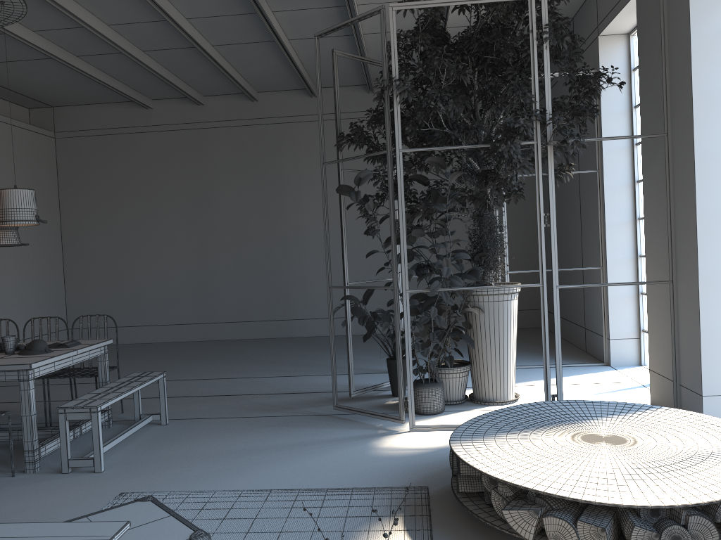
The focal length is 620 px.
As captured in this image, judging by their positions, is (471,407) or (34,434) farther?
(471,407)

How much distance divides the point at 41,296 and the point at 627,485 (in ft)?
33.5

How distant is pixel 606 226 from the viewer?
7119 millimetres

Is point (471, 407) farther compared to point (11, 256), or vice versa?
point (11, 256)

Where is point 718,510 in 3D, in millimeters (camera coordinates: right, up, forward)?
(1518, -1023, 2648)

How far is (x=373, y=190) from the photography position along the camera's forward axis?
10817 mm

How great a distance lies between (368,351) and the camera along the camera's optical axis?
905 centimetres

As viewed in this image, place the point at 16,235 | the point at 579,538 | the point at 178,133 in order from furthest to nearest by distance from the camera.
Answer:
the point at 178,133 > the point at 16,235 > the point at 579,538

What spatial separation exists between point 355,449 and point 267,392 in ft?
7.46

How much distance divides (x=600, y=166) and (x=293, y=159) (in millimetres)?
5468

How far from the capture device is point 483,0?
16.0 ft

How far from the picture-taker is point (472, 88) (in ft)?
18.6

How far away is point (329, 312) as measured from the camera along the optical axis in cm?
557

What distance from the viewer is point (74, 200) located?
11231 mm

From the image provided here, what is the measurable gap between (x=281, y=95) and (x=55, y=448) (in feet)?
25.0

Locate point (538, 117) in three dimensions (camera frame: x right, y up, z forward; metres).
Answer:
(1.36, 1.17, 4.79)

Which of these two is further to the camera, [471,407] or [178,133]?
[178,133]

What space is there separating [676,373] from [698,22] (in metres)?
2.58

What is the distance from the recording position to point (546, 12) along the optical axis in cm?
483

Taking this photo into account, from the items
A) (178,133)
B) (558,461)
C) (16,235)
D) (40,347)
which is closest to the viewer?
(558,461)

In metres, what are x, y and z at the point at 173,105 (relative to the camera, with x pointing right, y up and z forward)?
(-3.30, 2.90, 11.03)

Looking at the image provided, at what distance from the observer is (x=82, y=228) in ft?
36.9

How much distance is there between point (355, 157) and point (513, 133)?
130 cm
